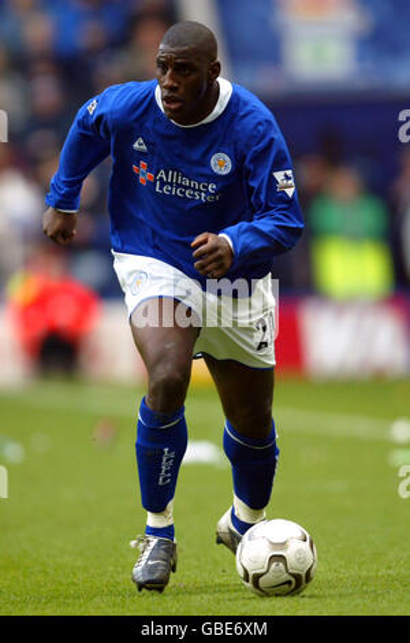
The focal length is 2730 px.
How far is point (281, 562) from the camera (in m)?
10.305
